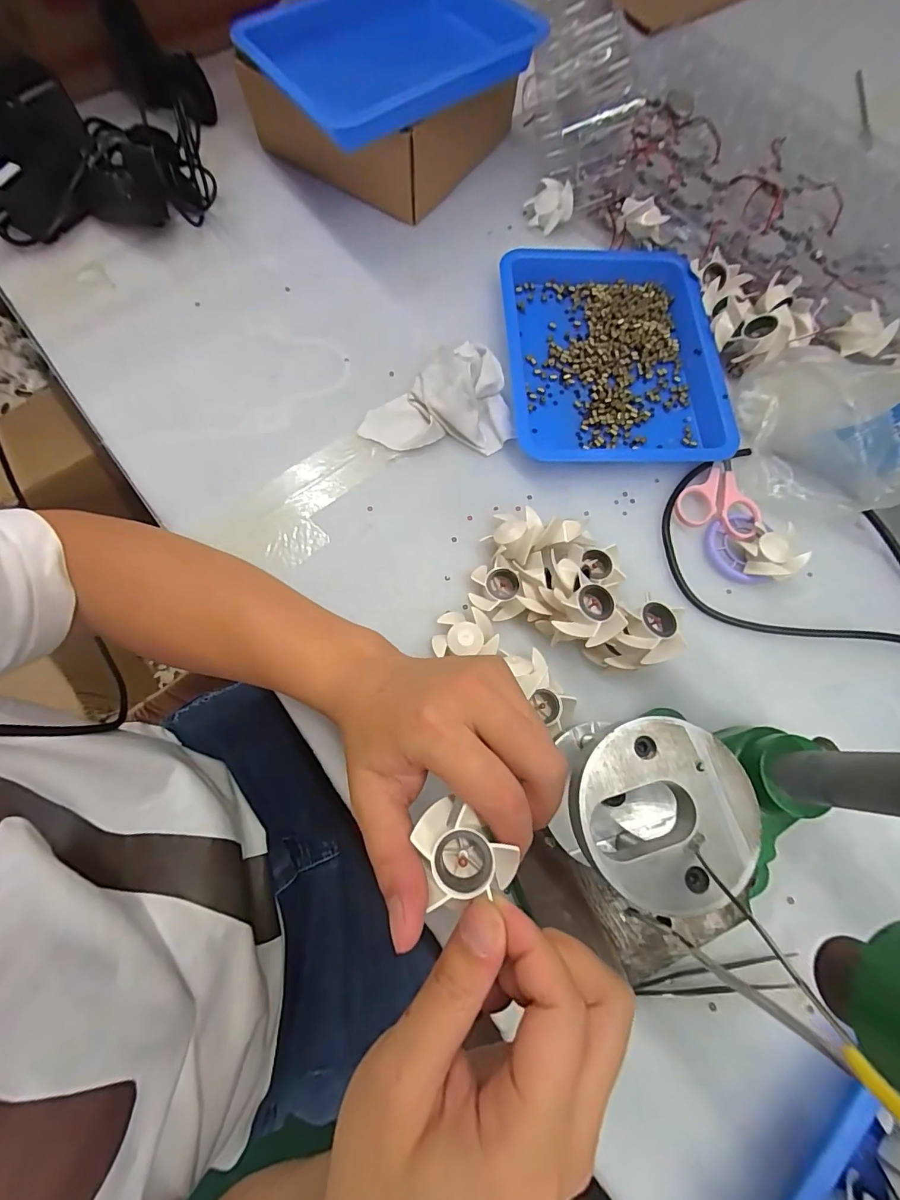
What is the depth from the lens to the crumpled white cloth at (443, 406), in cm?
35.1
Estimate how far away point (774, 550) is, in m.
0.322
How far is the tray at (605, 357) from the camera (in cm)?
38.0
